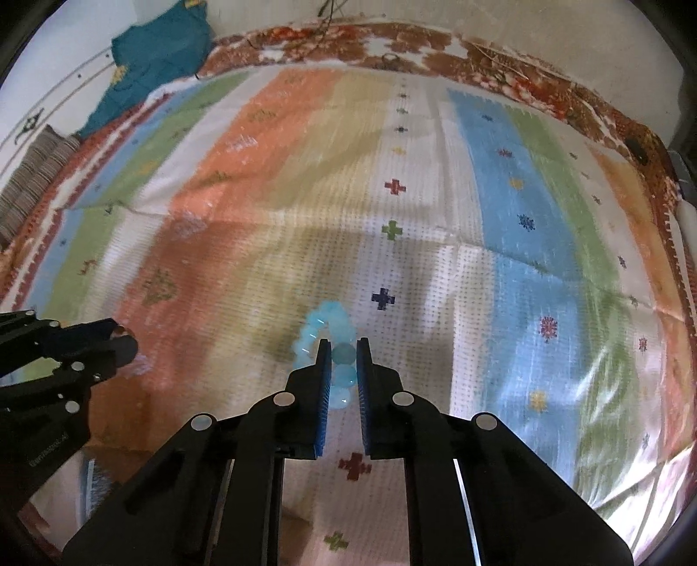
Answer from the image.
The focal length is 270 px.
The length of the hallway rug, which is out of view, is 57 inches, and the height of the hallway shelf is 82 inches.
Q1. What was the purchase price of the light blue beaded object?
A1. The purchase price of the light blue beaded object cannot be determined from the photo.

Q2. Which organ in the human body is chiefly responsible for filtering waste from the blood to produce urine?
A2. The kidney

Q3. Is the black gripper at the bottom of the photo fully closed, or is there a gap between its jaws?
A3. The gripper is slightly open, with a narrow gap between the tips of its jaws.

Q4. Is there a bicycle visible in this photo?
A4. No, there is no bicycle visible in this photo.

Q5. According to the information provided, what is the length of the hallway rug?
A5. The length of the hallway rug is 57 inches.

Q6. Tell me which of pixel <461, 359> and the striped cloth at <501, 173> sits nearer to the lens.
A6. pixel <461, 359>

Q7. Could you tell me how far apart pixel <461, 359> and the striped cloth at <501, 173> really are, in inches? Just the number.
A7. 8.9

